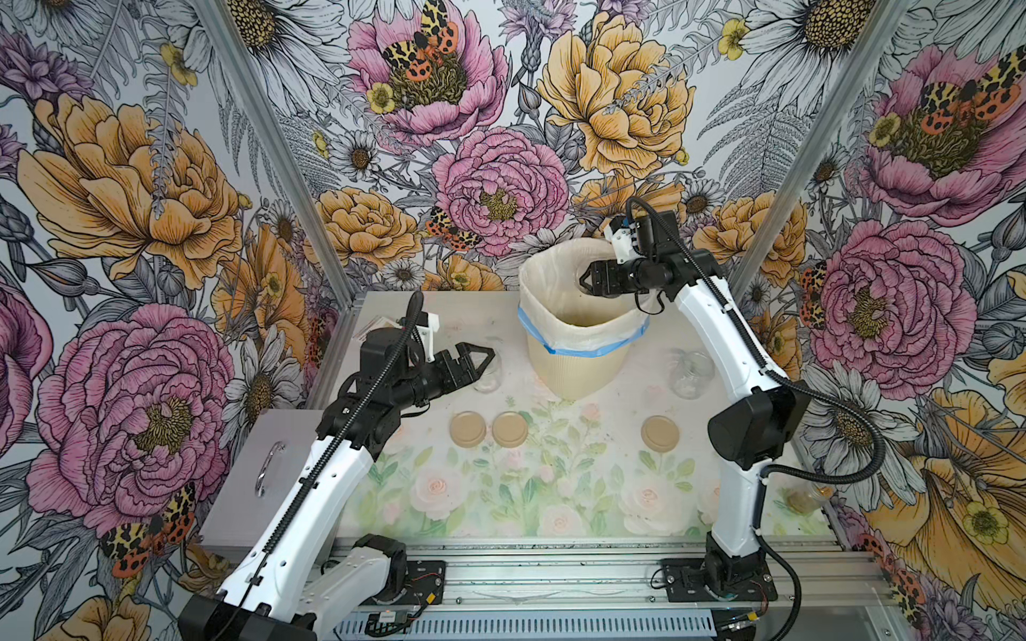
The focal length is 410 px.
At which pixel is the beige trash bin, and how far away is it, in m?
(575, 383), 1.036 m
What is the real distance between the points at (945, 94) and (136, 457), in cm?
136.2
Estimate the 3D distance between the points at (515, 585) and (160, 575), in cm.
57.4
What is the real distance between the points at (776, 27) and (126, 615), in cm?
143.8
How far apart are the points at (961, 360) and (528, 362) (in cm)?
79.8
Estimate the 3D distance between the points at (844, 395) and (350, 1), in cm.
123.3
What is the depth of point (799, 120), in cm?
89.2
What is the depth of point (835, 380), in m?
0.880
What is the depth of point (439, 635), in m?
0.709
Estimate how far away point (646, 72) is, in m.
0.822
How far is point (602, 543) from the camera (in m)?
0.818
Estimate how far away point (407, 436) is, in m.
0.950
